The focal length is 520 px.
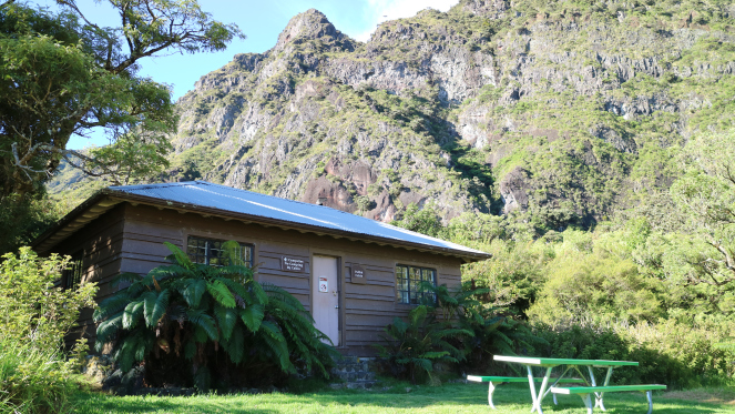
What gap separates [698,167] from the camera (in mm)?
18141

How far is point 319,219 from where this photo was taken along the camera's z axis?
12953mm

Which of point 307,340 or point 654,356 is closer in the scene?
point 307,340

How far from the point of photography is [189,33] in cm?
1670

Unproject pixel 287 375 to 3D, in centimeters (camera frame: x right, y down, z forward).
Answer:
(-139, 294, 903)

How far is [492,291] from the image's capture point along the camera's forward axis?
71.4 feet

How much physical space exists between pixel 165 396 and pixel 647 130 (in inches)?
3206

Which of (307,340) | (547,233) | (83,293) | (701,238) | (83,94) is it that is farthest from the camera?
(547,233)

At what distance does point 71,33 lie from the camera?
568 inches

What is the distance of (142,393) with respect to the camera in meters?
7.56

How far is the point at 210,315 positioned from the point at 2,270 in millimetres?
3084

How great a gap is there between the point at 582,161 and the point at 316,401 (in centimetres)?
7196

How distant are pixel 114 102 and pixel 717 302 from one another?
22.3 meters

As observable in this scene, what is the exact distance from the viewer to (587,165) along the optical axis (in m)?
71.7

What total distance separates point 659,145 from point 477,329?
69.8 m

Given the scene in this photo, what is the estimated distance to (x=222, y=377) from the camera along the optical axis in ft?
27.3

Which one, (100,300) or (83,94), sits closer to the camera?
(100,300)

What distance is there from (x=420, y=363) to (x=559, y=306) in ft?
39.4

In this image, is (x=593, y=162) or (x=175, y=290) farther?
(x=593, y=162)

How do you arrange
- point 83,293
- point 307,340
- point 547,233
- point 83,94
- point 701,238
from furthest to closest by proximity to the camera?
1. point 547,233
2. point 701,238
3. point 83,94
4. point 307,340
5. point 83,293

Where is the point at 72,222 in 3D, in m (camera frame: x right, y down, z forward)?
(-6.00, 0.32, 10.53)

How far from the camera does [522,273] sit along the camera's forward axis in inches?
946

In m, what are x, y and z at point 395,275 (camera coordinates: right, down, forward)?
(0.71, 1.77, 13.35)
